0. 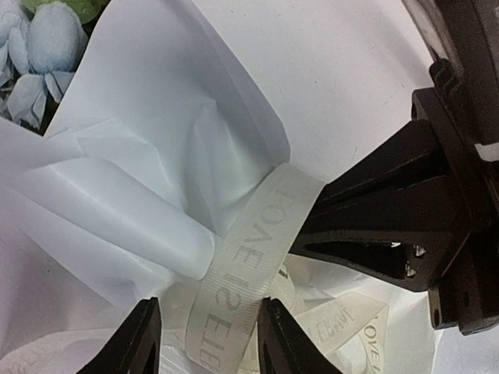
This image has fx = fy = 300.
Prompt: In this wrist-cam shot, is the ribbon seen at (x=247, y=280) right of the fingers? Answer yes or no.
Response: yes

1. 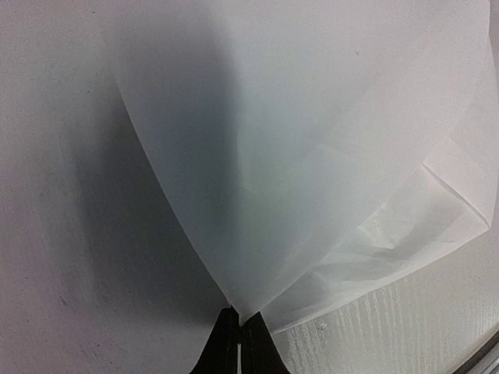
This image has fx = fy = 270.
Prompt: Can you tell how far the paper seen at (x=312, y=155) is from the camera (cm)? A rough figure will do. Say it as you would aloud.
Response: eleven centimetres

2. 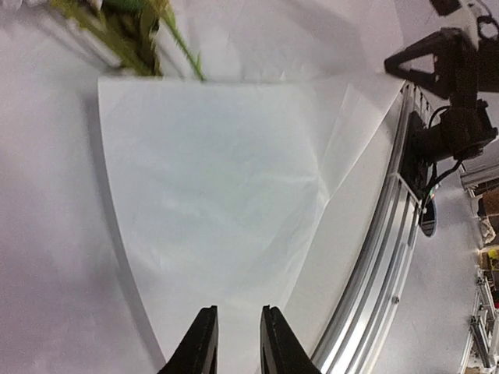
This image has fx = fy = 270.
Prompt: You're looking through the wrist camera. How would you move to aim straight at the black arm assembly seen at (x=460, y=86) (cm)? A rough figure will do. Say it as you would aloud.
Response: right by twenty-one centimetres; up by nine centimetres

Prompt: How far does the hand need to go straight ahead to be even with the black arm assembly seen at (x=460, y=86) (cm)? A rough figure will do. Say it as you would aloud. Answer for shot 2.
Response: fifteen centimetres

